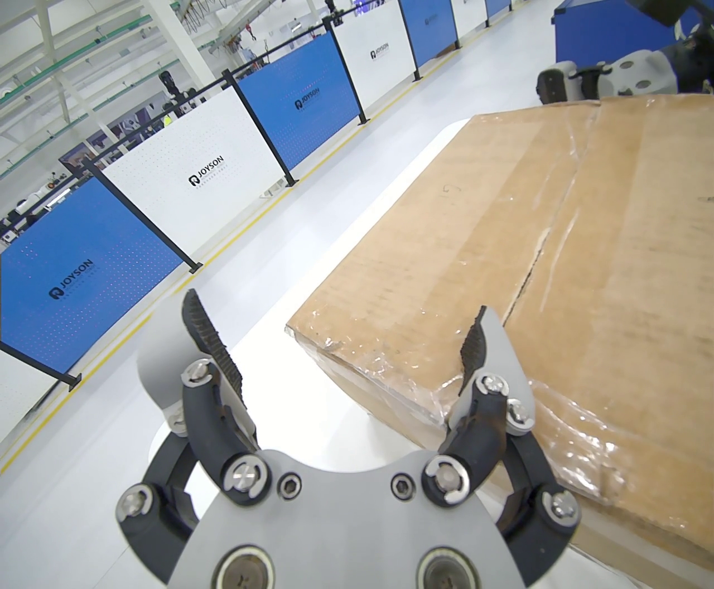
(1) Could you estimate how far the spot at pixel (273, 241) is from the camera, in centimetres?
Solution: Roughly 229.3 centimetres from the viewpoint.
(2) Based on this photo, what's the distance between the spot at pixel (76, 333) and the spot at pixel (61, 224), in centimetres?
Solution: I get 88.6 centimetres.
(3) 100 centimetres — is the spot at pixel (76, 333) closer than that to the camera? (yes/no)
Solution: no
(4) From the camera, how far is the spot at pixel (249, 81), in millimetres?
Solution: About 2469 millimetres from the camera.
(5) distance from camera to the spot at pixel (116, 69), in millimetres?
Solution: Roughly 6148 millimetres.
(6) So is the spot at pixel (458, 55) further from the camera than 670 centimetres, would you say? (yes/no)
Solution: no
